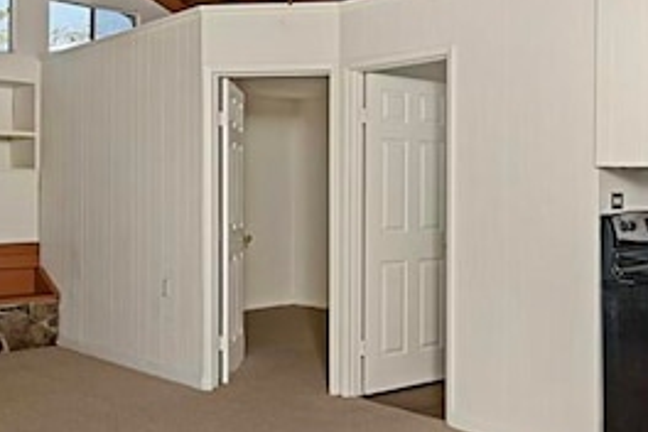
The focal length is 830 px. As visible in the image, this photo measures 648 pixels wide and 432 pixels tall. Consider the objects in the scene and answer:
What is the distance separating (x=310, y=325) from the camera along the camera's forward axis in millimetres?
7972

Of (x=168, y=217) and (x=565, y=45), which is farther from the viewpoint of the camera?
(x=168, y=217)

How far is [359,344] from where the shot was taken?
5.26 meters

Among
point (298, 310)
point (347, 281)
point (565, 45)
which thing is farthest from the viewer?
point (298, 310)

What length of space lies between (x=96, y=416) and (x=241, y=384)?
40.3 inches

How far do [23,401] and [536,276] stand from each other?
3252mm

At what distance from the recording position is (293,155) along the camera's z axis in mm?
9249

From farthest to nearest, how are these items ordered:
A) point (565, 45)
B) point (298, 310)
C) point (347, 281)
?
point (298, 310), point (347, 281), point (565, 45)

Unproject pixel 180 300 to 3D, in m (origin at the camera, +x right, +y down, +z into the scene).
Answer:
(-0.97, 0.57, 5.76)

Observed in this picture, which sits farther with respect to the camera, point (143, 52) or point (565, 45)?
point (143, 52)

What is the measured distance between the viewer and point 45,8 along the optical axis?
25.2 ft

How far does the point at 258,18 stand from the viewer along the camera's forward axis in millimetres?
5434

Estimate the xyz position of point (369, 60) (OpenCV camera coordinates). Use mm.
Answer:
(285, -956, 5075)

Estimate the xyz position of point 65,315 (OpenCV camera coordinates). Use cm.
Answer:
(-214, 82, 711)

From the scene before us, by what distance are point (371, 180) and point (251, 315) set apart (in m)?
3.70

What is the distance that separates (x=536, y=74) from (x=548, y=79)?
0.26ft

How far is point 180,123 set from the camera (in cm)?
571

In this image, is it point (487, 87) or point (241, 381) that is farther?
point (241, 381)

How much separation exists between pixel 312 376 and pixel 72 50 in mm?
3400

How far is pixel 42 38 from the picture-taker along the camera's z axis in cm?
761

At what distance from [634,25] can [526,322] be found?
1539mm

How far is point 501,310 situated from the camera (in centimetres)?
431

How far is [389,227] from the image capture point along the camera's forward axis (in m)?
5.31
